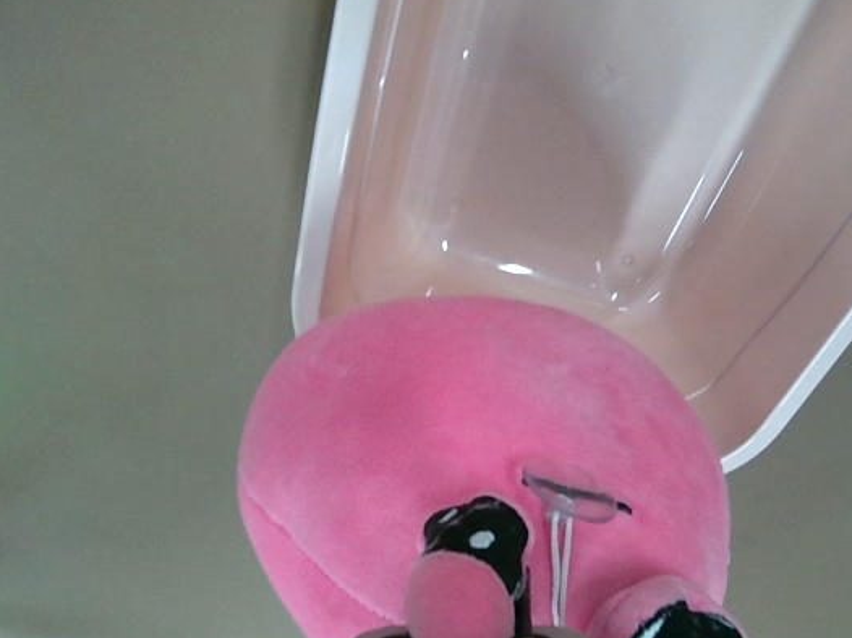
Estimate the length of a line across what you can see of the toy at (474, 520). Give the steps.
Actual size ≈ 15.6 cm
Opposite edges: (259, 557), (722, 478)
Size in the image = √((722 − 259)² + (557 − 478)²) = 470 px
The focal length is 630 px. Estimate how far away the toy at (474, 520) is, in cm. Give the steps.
Depth = focal length × actual size ÷ size in the image = 630 × 15.6 ÷ 470 = 20.9 cm
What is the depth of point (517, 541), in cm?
15.5
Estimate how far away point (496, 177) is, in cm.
37.1
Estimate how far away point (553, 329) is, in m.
0.237
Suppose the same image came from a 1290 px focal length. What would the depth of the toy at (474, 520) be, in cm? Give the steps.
Depth = focal length × actual size ÷ size in the image = 1290 × 15.6 ÷ 470 = 42.8 cm
